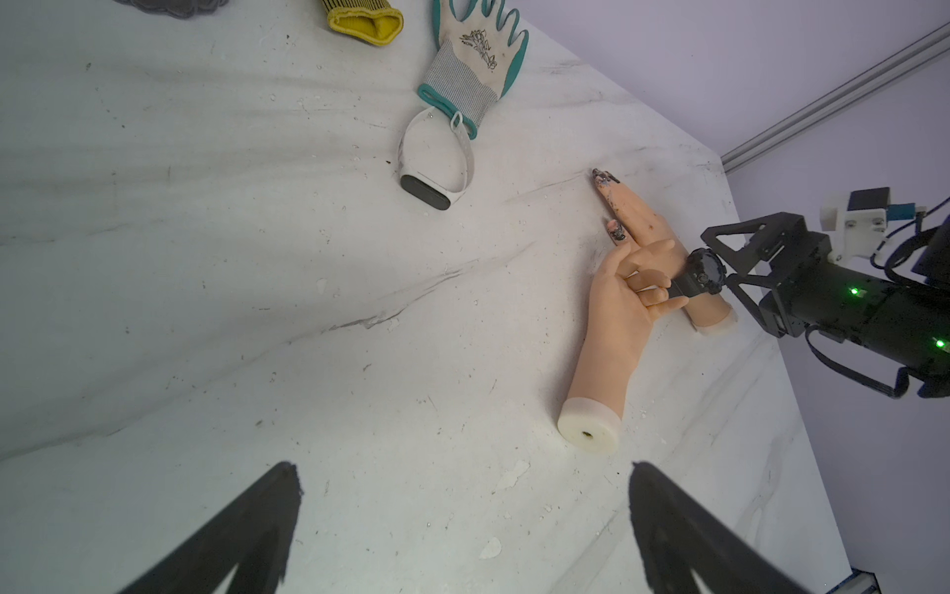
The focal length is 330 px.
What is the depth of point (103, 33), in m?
0.208
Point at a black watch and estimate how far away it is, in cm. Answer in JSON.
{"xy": [704, 275], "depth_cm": 40.8}
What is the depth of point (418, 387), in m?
0.243
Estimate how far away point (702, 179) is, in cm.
64.0
